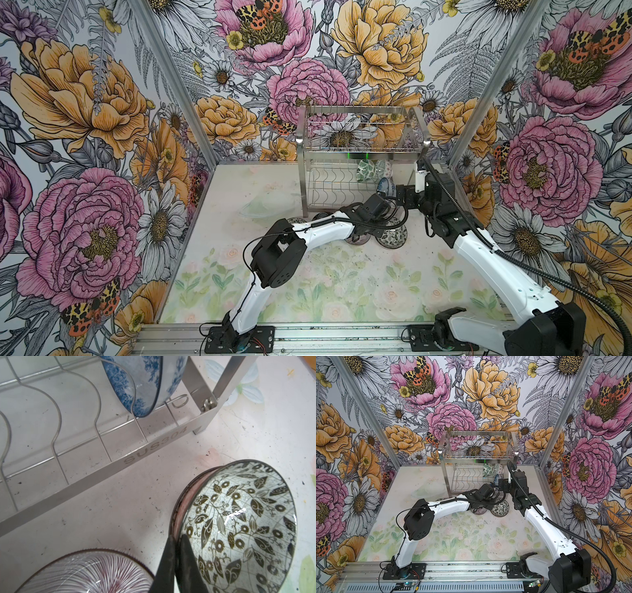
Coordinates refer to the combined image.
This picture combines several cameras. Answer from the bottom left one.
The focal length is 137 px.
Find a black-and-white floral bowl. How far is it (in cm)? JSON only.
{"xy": [241, 522], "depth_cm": 15.1}
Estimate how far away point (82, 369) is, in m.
0.182
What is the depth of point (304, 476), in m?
0.220
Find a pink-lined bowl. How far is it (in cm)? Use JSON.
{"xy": [89, 573], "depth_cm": 12.5}
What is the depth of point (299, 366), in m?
0.271
